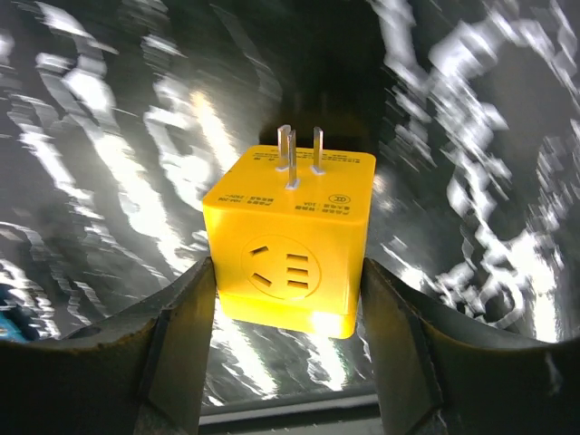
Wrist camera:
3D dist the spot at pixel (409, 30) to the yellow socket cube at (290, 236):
0.10 m
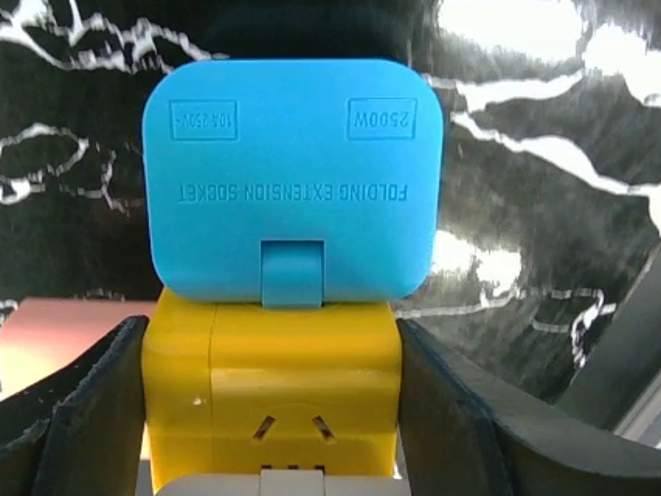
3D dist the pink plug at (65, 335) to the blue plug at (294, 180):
0.08 m
